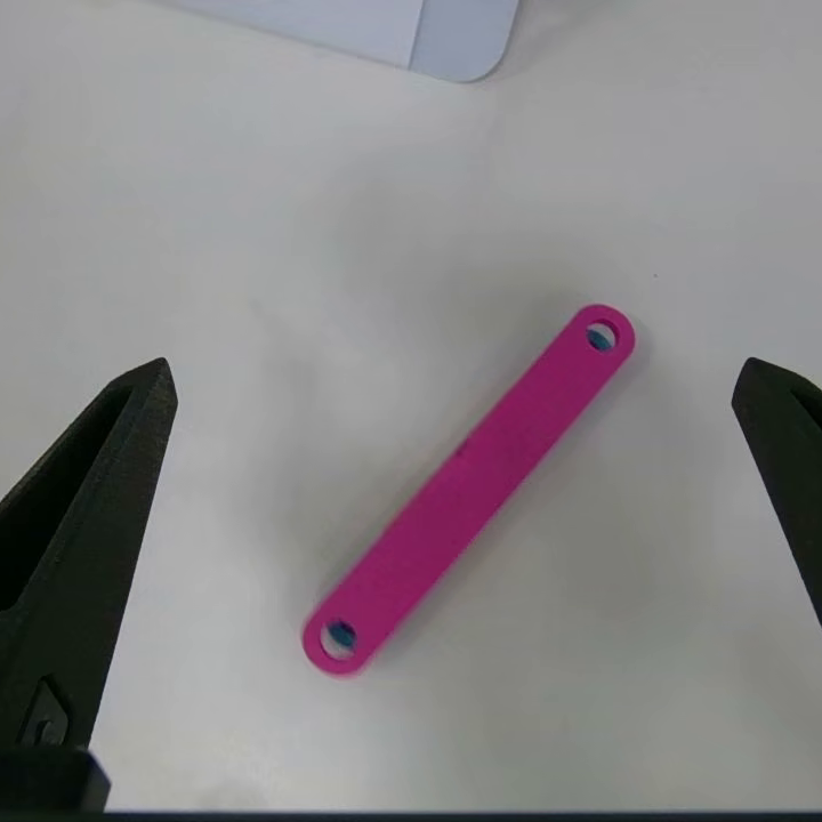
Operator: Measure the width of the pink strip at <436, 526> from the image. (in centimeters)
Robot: 2.0 centimeters.
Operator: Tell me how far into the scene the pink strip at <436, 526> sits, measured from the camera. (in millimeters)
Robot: 202 millimeters.
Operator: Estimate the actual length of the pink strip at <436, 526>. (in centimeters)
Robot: 13.1 centimeters.
